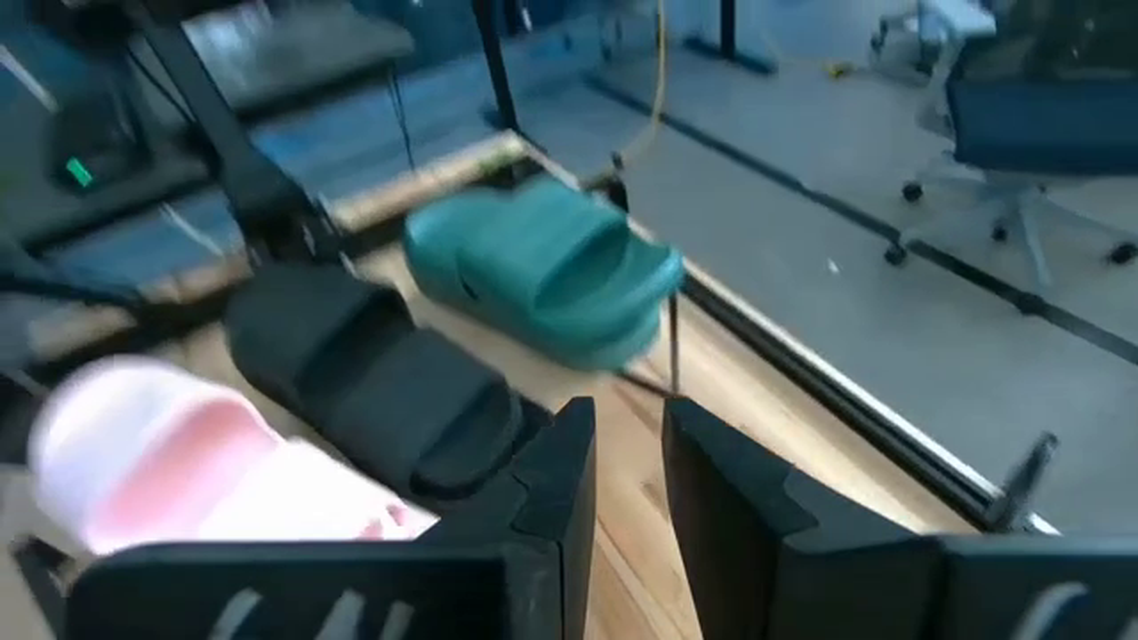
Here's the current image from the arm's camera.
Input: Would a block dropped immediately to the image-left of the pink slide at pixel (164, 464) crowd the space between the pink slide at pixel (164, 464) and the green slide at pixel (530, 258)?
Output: No
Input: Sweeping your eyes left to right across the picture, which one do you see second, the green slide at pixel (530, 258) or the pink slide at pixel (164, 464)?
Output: The green slide
